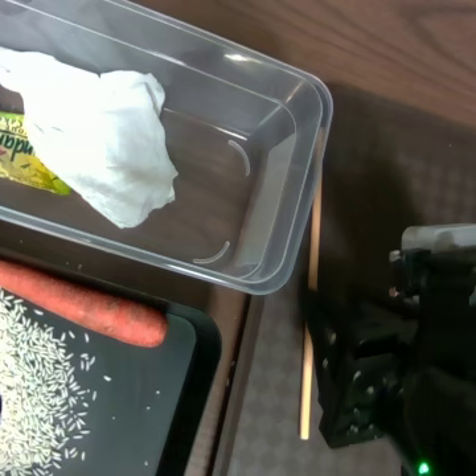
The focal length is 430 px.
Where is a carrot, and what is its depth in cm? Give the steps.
Position in the image: (114, 316)
Opposite edges: (64, 316), (75, 285)
Span in pixels = sqrt((75 - 64)^2 + (316 - 285)^2) = 33 px
Physical span ≈ 2.2 cm
Distance = focal length * physical span / span in pixels = 430 * 2.2 / 33 = 28.7 cm
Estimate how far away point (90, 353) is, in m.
0.30
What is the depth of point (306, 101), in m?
0.26
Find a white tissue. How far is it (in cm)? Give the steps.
Position in the image: (93, 127)
Opposite edges: (32, 144), (149, 74)
Span in pixels = sqrt((149 - 32)^2 + (144 - 74)^2) = 136 px
Physical span ≈ 9.3 cm
Distance = focal length * physical span / span in pixels = 430 * 9.3 / 136 = 29.4 cm
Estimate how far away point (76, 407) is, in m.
0.30
